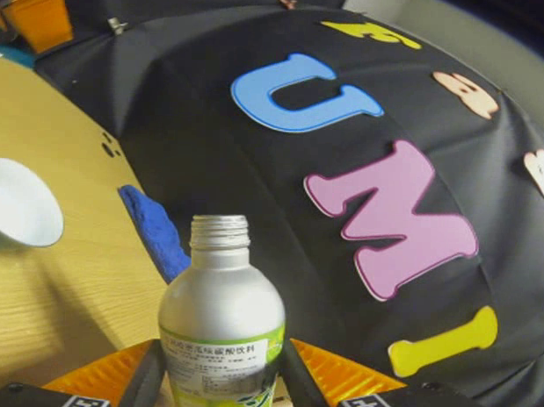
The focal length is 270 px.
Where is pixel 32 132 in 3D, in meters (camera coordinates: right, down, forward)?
(-0.303, -0.140, 0.227)

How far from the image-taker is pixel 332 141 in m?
0.567

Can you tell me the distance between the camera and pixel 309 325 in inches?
20.12

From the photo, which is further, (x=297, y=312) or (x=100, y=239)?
(x=297, y=312)

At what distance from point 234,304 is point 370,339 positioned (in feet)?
1.753

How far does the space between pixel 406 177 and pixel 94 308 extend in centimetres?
61.8

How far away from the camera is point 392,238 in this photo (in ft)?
1.720

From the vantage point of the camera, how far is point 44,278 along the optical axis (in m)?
0.140

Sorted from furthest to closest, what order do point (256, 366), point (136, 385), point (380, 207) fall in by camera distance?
point (380, 207), point (256, 366), point (136, 385)

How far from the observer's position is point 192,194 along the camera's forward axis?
58.8 cm

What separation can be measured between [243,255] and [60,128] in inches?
16.43

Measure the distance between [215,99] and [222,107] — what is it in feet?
0.128

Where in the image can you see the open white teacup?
(9, 204)

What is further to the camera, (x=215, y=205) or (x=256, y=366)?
(x=215, y=205)

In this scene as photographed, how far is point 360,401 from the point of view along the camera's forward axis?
6.2 cm

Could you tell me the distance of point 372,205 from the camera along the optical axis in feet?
1.775

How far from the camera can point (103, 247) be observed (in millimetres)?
269

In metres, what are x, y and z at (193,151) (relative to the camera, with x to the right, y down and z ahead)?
(-0.178, -0.147, 0.605)
